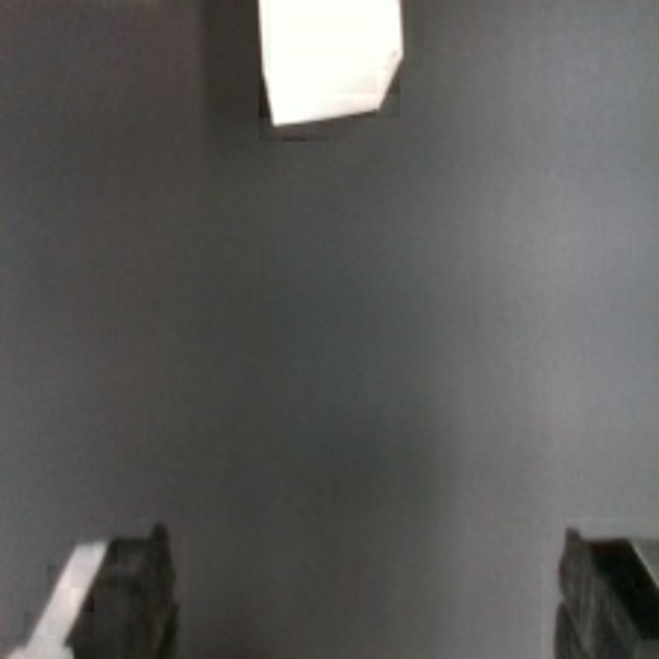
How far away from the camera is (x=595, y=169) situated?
13.8 centimetres

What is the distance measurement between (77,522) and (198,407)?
3.8cm

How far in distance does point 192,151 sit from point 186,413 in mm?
41

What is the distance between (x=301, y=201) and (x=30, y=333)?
7.7cm

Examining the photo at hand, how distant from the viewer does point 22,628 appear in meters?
0.130

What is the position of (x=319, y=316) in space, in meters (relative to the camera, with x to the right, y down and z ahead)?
(-0.004, -0.001, 0.133)

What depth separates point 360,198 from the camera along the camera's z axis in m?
0.133

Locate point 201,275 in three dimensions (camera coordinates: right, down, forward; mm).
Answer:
(-37, -8, 130)

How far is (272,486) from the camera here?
0.439ft

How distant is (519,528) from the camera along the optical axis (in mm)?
139

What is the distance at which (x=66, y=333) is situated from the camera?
0.128m

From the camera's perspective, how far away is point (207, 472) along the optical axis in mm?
132

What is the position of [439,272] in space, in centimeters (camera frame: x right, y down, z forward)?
(3.1, -0.9, 13.5)

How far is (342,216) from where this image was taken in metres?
0.133

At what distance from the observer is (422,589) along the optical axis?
0.138 meters

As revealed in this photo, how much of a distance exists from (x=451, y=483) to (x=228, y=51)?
0.310 ft

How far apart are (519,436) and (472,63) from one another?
6.3cm
